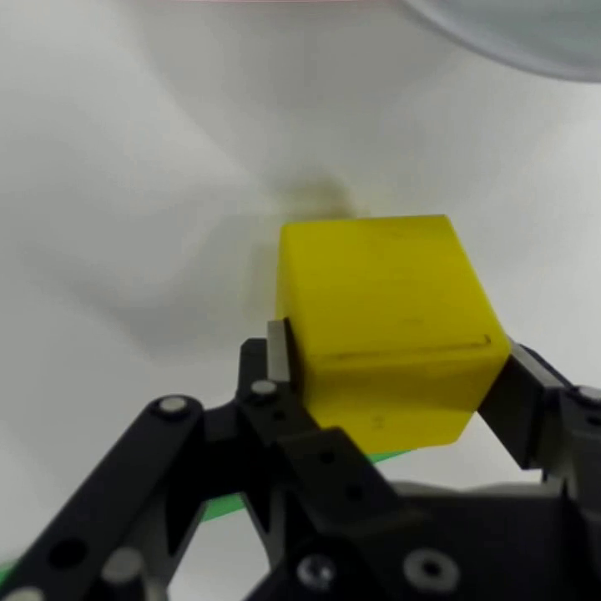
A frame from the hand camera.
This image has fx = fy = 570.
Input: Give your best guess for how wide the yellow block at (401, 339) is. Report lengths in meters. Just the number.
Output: 0.052
